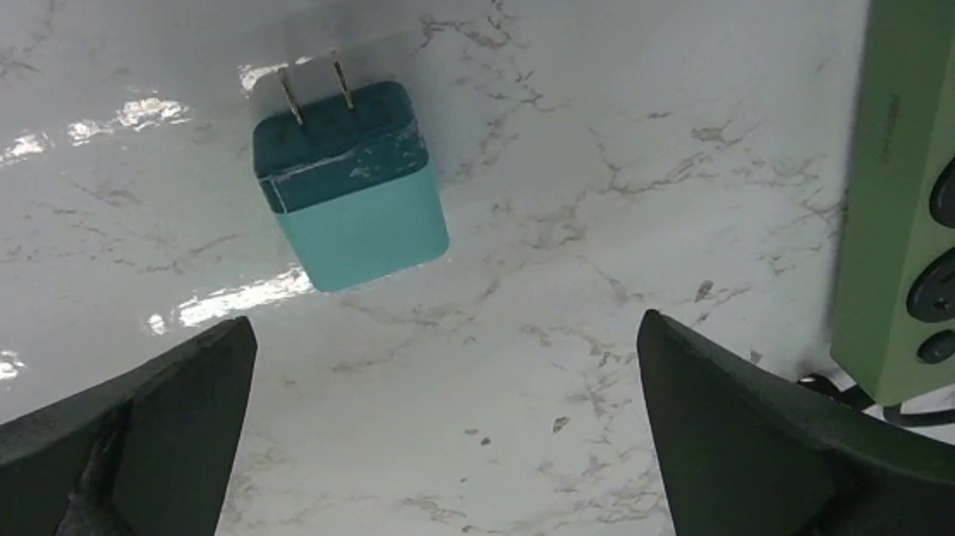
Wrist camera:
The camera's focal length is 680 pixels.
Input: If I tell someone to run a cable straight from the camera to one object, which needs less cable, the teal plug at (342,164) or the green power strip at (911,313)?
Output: the teal plug
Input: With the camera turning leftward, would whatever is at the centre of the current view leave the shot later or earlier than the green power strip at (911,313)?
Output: later
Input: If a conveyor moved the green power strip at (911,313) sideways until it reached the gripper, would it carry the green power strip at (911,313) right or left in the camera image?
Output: left
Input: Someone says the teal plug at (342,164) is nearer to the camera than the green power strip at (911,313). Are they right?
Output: yes
